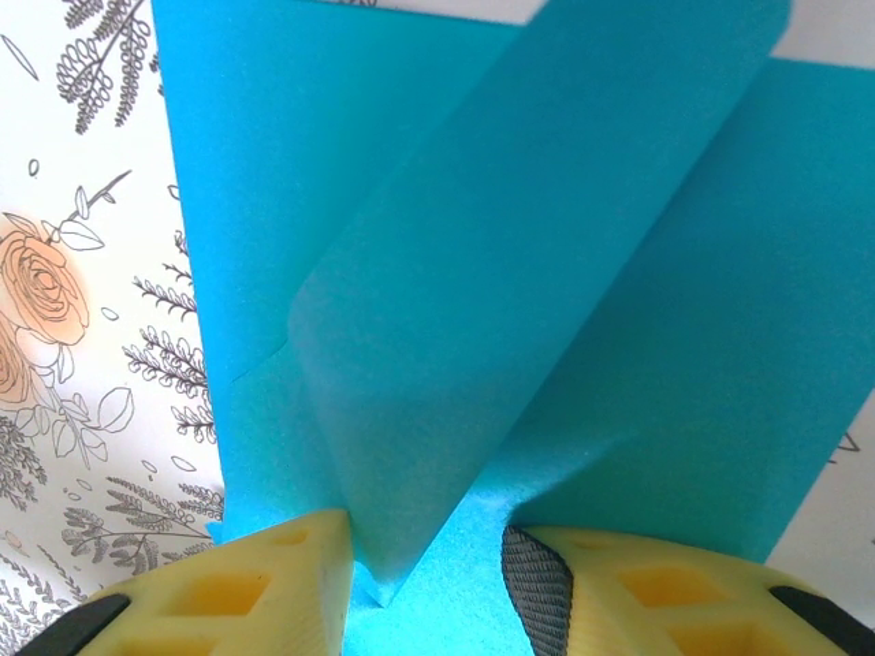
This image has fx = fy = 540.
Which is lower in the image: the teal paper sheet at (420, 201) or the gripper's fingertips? The gripper's fingertips.
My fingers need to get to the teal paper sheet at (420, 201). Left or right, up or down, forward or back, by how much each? Left: 0.2 inches / up: 2.3 inches / forward: 0.0 inches.
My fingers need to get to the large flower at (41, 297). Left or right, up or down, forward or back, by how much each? Left: 3.5 inches / up: 1.1 inches / forward: 1.5 inches.
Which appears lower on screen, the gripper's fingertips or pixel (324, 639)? Pixel (324, 639).
